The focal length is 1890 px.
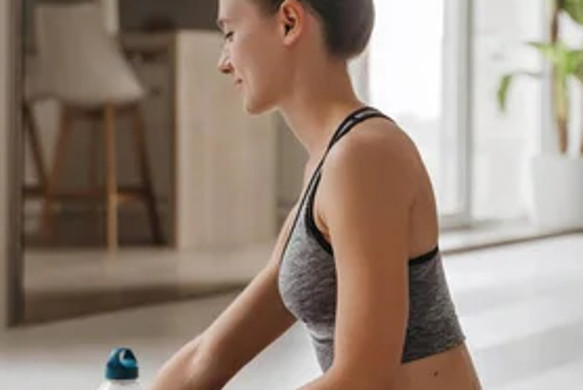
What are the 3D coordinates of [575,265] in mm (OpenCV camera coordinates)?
(1115, 277, 7468)

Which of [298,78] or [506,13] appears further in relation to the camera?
[506,13]

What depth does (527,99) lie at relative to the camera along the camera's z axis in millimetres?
10185

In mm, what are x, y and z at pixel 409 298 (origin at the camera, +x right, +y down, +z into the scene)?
(130, 114, 2071)

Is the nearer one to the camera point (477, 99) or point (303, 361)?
point (303, 361)

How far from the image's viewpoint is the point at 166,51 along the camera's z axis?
5.83 metres

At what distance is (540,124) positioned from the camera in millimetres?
10246

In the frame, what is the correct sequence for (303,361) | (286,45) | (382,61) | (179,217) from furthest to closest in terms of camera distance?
(382,61) → (179,217) → (303,361) → (286,45)

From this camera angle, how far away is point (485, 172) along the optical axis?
9.92 m

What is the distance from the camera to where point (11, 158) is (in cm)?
522

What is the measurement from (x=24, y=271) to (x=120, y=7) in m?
0.86

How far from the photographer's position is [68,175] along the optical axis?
5.36m

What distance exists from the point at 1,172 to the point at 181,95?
940 mm

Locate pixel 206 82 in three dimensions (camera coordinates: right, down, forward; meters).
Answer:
(-0.27, -0.36, 6.09)

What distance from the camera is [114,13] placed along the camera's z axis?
553 cm

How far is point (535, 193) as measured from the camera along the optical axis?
9.59 m

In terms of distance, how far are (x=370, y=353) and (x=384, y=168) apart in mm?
197

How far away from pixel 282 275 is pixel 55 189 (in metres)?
3.27

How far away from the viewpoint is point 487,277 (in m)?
6.98

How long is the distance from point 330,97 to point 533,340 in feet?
10.1

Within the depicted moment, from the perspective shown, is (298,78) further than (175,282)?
No

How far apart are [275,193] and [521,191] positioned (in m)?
3.88

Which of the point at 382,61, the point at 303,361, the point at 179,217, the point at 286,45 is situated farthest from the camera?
the point at 382,61
